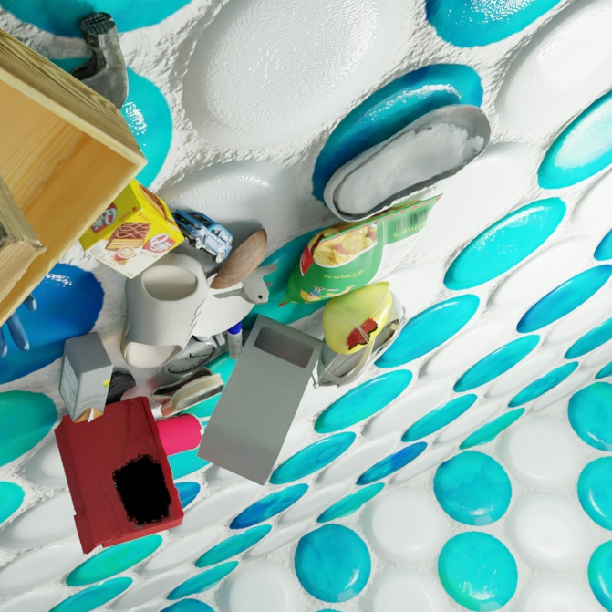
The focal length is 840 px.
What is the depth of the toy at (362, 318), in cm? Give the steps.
Endpoints: (359, 288), (359, 350)
True size ~ 10.0 cm
Size in the image = 350 - 288 = 62 px
Depth = focal length * true size / size in the image = 840 * 10.0 / 62 = 135.5 cm
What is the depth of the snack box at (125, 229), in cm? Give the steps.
Endpoints: (163, 200), (105, 264)
True size ~ 9.8 cm
Size in the image = sqrt((163 - 105)**2 + (264 - 200)**2) = 86 px
Depth = focal length * true size / size in the image = 840 * 9.8 / 86 = 95.7 cm
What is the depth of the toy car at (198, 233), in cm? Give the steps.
Endpoints: (172, 211), (230, 252)
True size ~ 8.8 cm
Size in the image = sqrt((230 - 172)**2 + (252 - 211)**2) = 71 px
Depth = focal length * true size / size in the image = 840 * 8.8 / 71 = 104.1 cm
